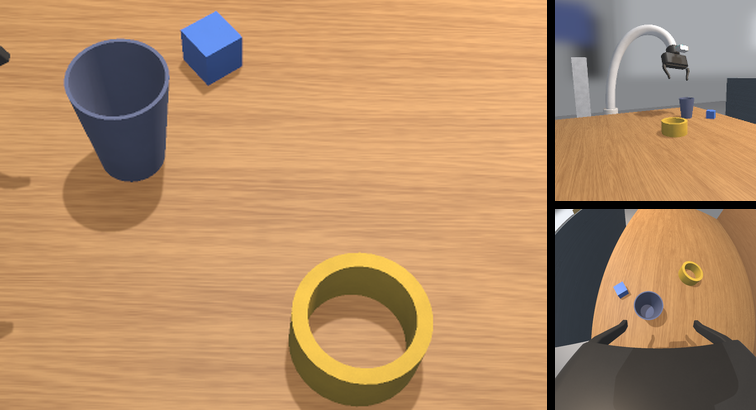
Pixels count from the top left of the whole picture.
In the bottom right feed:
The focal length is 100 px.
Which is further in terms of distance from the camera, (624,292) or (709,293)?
(709,293)

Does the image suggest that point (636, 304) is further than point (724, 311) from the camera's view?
No

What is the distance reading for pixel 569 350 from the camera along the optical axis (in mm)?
939

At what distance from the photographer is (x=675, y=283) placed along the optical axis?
37.5 cm

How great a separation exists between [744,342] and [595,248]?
130.2cm

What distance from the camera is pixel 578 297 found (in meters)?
0.520

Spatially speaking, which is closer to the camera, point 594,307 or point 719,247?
point 719,247

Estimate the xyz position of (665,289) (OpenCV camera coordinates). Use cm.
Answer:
(4.0, -7.9, 36.4)

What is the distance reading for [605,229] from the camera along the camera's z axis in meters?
0.589

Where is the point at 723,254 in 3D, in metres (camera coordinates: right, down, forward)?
(0.495, -0.399, 0.480)

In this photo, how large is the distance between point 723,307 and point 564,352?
2.000 m

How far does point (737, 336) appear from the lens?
0.374 m

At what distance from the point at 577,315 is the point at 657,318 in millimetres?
605

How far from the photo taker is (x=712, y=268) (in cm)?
42.5

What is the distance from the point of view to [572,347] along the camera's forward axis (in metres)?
0.961

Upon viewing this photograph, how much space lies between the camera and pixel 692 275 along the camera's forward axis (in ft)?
1.297

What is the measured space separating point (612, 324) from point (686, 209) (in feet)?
4.322
